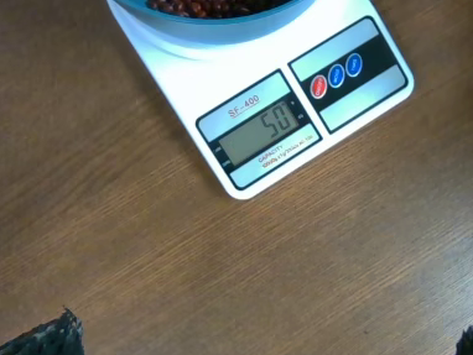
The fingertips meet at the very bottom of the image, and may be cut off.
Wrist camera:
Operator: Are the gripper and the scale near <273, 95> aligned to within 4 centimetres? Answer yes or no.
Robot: yes
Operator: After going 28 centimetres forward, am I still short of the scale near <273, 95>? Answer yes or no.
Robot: no
